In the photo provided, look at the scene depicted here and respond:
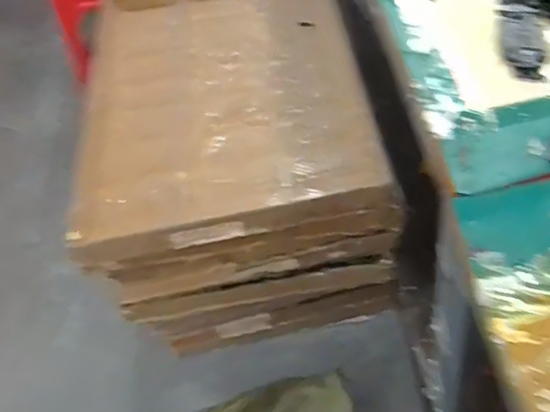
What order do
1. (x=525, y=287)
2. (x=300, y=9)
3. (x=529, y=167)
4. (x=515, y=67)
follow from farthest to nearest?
1. (x=300, y=9)
2. (x=515, y=67)
3. (x=529, y=167)
4. (x=525, y=287)

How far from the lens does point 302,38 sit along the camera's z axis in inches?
44.32

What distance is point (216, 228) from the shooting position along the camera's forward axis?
856 mm

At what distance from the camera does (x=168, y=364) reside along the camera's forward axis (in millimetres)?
1246

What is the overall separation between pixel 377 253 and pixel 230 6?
1.965 feet

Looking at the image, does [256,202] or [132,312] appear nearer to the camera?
[256,202]

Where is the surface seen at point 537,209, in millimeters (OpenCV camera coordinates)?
(209, 3, 430)

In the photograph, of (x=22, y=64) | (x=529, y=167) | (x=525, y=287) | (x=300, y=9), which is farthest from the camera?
(x=22, y=64)

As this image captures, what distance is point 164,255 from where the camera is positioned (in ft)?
2.980

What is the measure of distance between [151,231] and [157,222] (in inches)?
0.59

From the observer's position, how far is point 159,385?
124.2 centimetres

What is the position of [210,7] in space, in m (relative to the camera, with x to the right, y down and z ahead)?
(-0.126, -0.411, 1.214)

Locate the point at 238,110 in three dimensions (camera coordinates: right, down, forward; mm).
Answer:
(-57, -168, 1020)

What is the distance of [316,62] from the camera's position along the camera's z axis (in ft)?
3.566

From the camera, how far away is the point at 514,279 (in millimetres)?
392

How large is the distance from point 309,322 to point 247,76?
545mm

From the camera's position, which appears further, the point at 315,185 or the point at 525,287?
the point at 315,185

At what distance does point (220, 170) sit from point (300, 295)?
32.5 cm

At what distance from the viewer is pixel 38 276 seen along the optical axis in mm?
1391

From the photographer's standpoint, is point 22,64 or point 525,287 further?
point 22,64

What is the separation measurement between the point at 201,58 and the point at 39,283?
603 millimetres

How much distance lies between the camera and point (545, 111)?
1.594 ft

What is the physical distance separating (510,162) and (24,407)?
112.4cm
